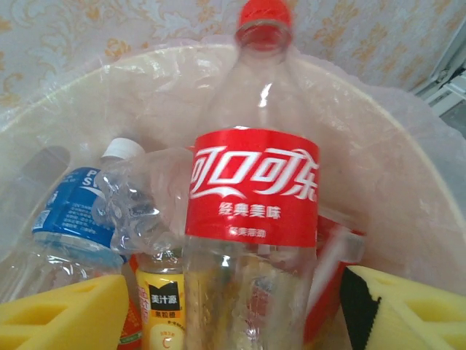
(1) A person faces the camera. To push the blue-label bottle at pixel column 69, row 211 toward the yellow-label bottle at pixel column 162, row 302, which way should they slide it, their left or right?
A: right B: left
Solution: B
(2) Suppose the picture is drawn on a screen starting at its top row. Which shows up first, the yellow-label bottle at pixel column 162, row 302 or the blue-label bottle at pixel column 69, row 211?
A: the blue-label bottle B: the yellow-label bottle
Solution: A
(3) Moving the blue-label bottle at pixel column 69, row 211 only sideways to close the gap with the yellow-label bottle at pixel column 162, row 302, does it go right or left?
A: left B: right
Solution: B
